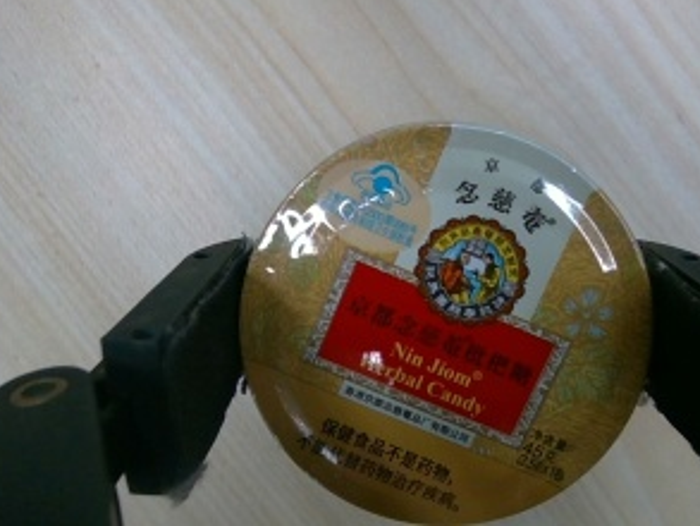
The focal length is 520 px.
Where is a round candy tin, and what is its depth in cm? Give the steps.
Position in the image: (445, 328)
Edges: (242, 323), (648, 323)
Size in pixels = 648 − 242 = 406 px
Real size ≈ 6.0 cm
Depth = focal length × real size ÷ size in pixels = 520 × 6.0 ÷ 406 = 7.7 cm
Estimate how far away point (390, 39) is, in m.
0.131
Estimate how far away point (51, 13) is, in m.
0.131
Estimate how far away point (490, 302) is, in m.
0.076
